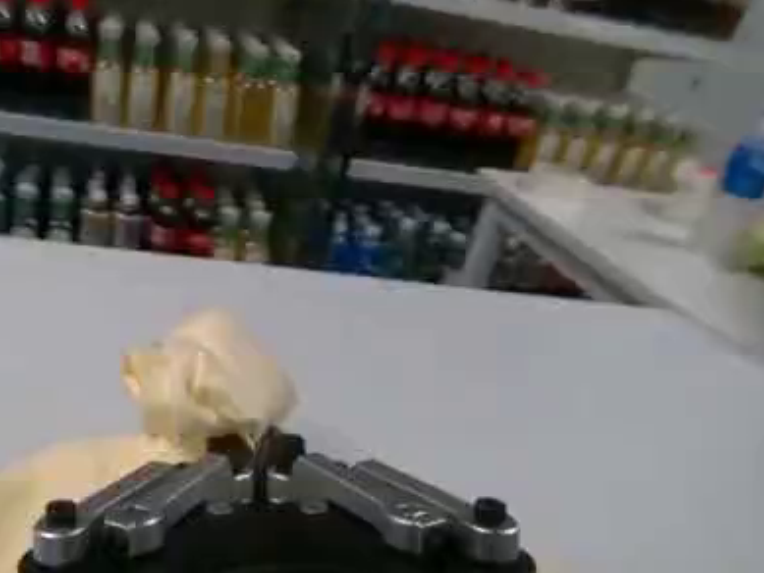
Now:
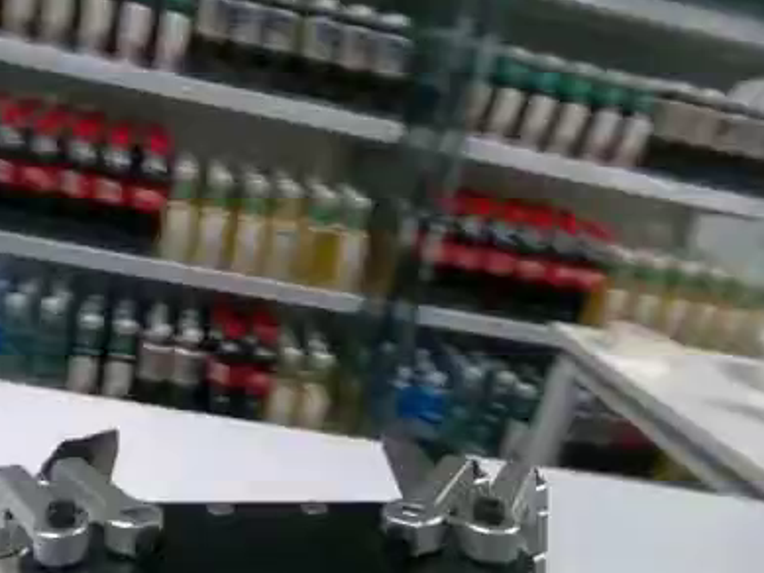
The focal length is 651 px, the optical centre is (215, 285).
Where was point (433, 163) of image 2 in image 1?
[362, 11]
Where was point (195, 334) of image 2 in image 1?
[133, 198]
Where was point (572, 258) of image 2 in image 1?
[504, 105]
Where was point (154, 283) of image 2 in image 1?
[90, 149]
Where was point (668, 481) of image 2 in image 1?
hidden
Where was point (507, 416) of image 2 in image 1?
[441, 266]
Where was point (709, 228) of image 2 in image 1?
[644, 71]
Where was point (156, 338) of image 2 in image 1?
[93, 204]
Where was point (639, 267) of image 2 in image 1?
[567, 112]
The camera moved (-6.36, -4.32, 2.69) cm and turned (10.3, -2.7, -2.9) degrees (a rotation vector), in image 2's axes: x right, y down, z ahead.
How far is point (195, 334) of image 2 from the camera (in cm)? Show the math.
Same point in image 1: (133, 198)
Lens distortion: small
Without the rotation = (133, 198) rotated by (-10.3, 2.7, 2.9) degrees = (166, 312)
Parallax in x = 166 - 195 = -29 px
Pixels from centre = 166 - 215 = -49 px
Depth = (focal length · move right - pixels from centre · move ahead) / parallax = (651 · (-6.36) - (-49) · 2.69) / (-29) = (-4140.36 - (-131.81)) / (-29) = -4008.55 / (-29) = 138.2 cm
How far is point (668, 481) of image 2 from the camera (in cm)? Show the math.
Same point in image 1: hidden, so can't triangulate
Depth by eye ≈ 143.9 cm
